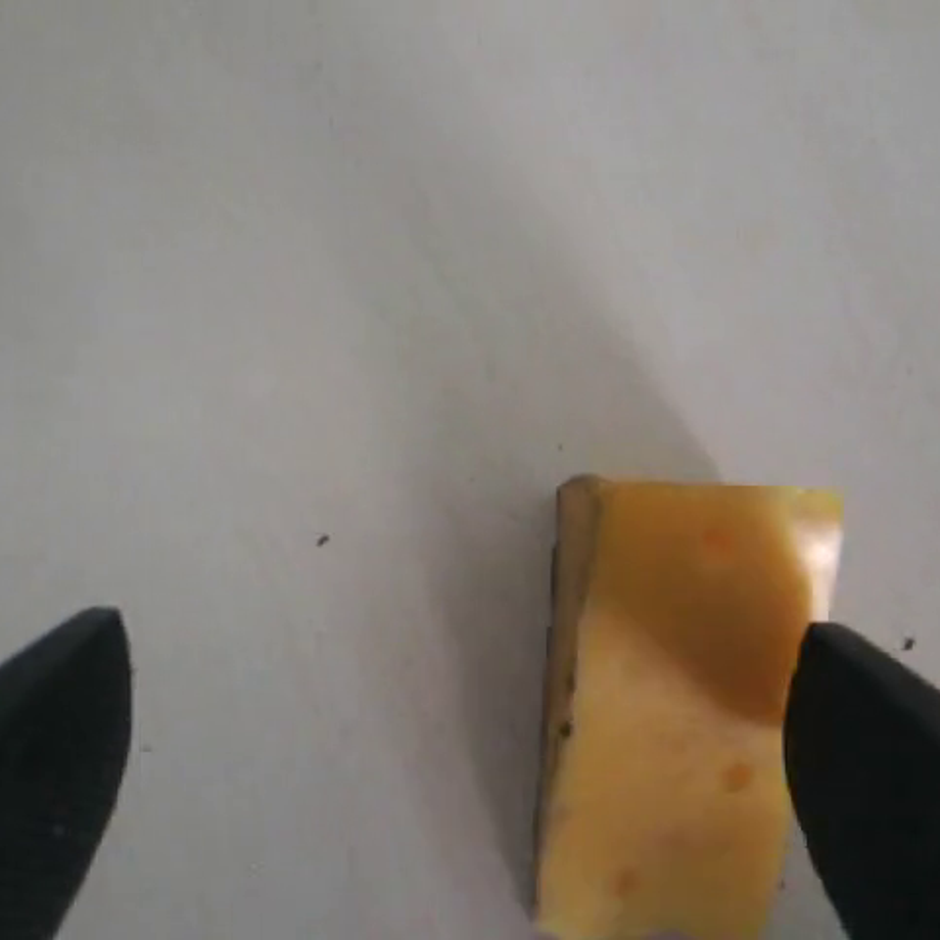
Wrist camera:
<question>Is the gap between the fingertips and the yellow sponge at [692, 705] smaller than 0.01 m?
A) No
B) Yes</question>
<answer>A)</answer>
